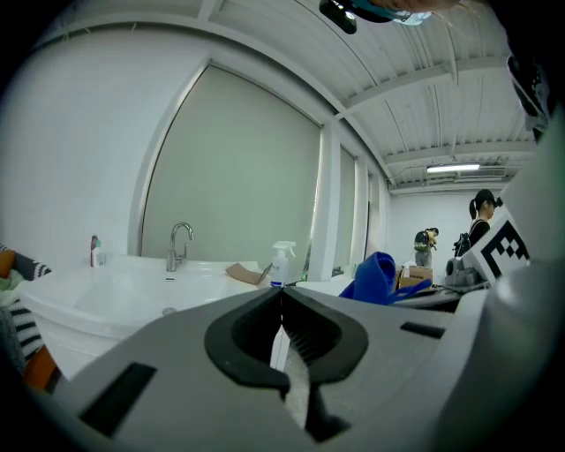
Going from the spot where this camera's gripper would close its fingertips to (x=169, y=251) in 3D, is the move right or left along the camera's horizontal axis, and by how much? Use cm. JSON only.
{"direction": "left", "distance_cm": 58.4}

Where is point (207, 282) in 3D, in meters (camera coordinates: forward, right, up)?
(0.566, -0.364, -0.281)

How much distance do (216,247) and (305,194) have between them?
1078 mm

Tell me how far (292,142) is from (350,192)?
4.657 ft

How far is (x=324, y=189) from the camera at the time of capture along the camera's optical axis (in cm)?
154.2

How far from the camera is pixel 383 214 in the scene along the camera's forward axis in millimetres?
2808

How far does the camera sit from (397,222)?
3075 millimetres

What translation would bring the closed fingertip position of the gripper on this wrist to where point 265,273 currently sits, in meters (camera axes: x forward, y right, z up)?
(0.539, -0.094, -0.196)

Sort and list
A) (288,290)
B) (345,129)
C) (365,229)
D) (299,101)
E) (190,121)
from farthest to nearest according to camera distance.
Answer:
(365,229)
(345,129)
(299,101)
(190,121)
(288,290)

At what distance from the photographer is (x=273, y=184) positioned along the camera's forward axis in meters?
1.224

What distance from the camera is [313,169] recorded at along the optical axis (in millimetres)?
1574

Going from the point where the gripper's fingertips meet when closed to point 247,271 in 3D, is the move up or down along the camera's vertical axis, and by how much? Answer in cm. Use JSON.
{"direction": "down", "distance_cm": 23.0}

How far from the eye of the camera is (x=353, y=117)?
5.020 feet

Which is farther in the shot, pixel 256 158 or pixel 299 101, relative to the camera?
pixel 299 101

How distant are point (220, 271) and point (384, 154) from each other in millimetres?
3710

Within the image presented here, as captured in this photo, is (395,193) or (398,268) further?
(395,193)

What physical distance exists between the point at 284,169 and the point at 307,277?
1.274 m

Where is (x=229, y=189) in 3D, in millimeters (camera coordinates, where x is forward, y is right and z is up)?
(980, -413, 273)

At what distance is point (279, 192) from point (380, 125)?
88.80 inches

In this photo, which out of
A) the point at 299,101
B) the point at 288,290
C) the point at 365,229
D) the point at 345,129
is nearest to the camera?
the point at 288,290

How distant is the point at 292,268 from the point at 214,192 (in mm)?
1081

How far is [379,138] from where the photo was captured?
1984 mm

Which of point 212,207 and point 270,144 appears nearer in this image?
point 212,207

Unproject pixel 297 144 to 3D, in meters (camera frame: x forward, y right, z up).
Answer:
(1.394, 0.172, 0.922)

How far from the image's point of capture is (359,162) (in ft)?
7.443

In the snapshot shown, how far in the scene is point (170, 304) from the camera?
0.326 meters

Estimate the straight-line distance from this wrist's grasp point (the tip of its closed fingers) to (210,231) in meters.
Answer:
0.961
